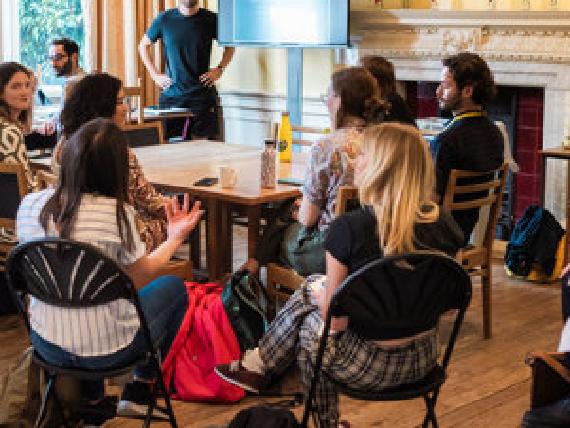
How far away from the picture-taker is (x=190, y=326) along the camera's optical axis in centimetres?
397

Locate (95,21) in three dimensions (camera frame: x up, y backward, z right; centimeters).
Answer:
(137, -813, -134)

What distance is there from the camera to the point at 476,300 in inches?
213

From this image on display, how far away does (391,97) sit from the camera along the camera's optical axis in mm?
5060

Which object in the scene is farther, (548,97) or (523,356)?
(548,97)

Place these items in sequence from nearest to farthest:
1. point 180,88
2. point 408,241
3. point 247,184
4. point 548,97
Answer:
1. point 408,241
2. point 247,184
3. point 548,97
4. point 180,88

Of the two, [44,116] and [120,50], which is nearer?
[44,116]

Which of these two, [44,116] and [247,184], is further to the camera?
[44,116]

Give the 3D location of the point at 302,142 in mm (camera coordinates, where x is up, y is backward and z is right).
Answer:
(357, -5820, 85)

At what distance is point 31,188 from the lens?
14.8 ft

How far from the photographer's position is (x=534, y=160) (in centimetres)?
695

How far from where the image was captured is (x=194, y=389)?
3.89 meters

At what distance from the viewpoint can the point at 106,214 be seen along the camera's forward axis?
3121mm

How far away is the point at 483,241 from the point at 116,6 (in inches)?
168

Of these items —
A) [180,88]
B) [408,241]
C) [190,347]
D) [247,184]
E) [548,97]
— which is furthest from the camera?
[180,88]

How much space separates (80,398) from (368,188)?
1226 millimetres

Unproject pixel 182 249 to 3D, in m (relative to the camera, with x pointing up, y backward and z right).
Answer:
(-0.19, -6.38, -0.57)

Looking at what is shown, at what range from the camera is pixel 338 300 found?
289cm

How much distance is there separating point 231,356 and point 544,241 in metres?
2.41

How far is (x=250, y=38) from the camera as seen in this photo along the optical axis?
7774 millimetres

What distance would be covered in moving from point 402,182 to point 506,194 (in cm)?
414

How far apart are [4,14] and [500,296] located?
4348 mm

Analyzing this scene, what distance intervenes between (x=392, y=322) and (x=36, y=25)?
5915 mm
